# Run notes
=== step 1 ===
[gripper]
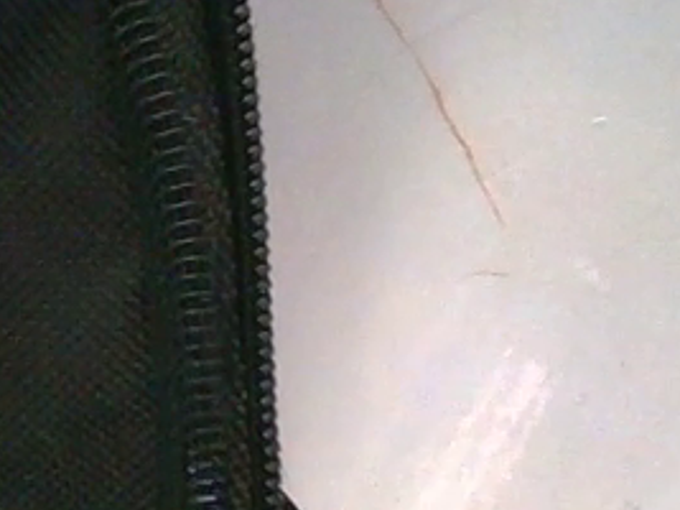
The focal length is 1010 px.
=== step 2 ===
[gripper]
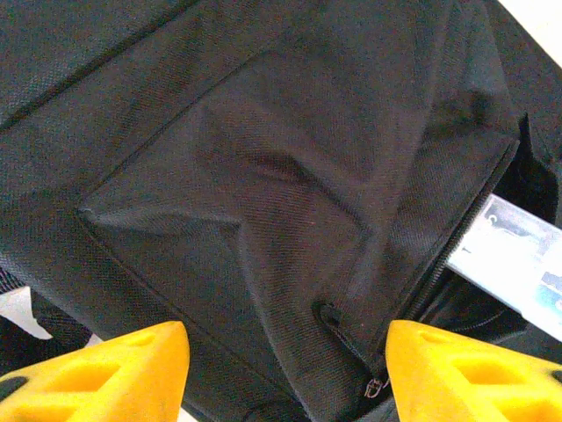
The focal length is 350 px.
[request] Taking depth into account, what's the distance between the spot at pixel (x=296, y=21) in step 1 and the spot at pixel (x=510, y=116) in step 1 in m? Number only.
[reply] 0.044
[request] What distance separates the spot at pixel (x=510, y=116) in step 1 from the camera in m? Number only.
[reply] 0.193
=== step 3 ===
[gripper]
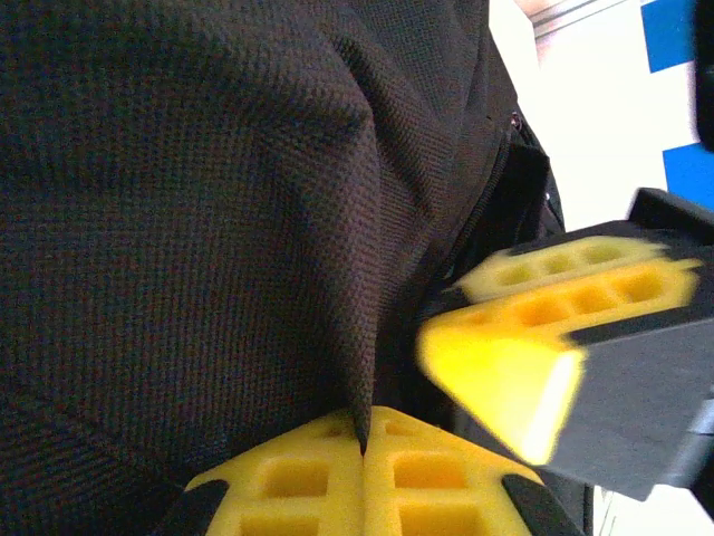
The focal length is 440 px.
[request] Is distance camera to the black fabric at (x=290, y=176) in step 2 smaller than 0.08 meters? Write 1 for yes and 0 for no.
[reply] 0
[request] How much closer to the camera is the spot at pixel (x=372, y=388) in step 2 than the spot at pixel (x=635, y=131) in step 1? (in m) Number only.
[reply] 0.050
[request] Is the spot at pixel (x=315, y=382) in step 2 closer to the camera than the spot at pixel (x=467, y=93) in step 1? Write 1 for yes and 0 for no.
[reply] 1
